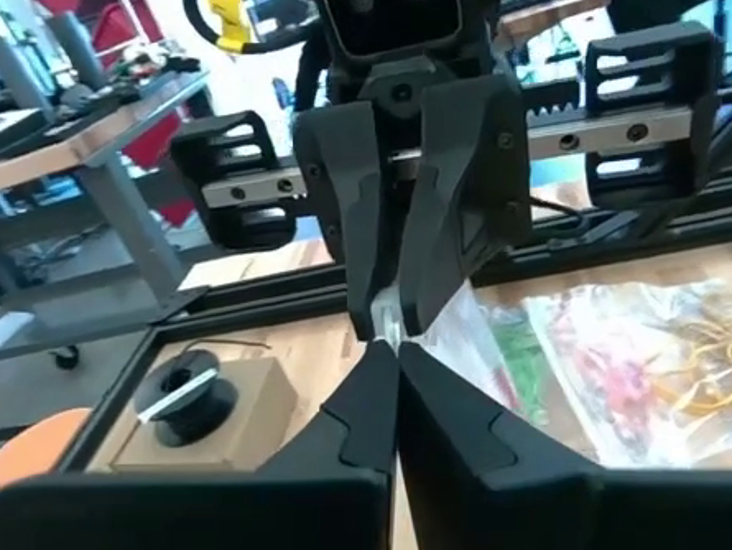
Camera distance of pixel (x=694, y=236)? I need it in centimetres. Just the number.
46.0
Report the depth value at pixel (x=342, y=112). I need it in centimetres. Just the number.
17.0
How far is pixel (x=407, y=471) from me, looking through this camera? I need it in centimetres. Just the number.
9.0
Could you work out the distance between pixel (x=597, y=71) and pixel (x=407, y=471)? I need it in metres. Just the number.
0.142
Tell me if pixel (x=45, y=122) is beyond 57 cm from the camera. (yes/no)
yes
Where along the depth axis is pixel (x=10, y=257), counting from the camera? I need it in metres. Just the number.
2.260
